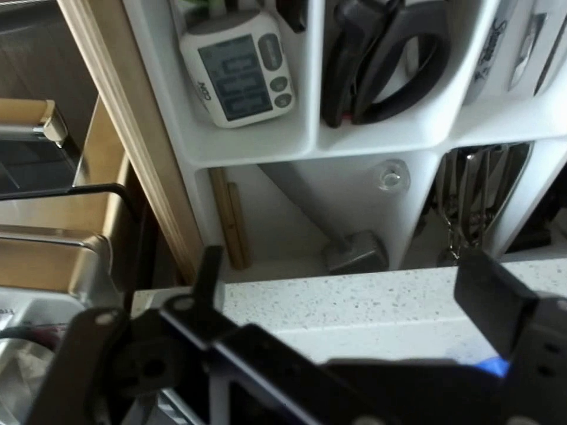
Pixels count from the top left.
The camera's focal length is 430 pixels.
The mallet at (357, 254) lies at roughly 0.462 m from the camera.
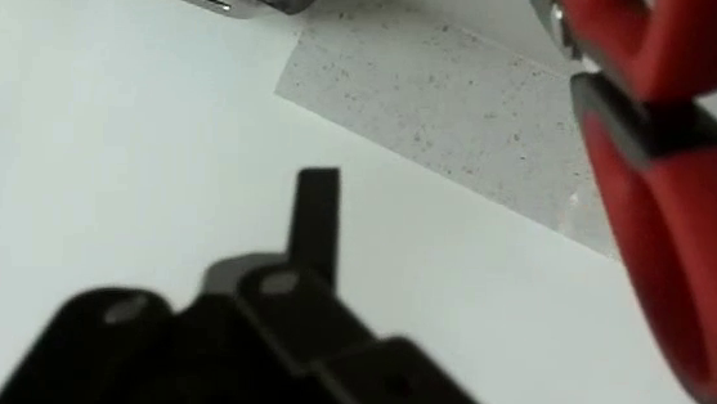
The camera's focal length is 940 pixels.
The scissors at (670, 130) lies at roughly 0.146 m from the camera.
